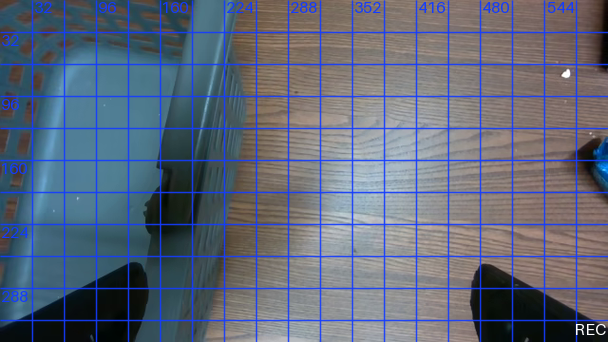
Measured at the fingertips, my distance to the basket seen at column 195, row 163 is 8.7 centimetres.
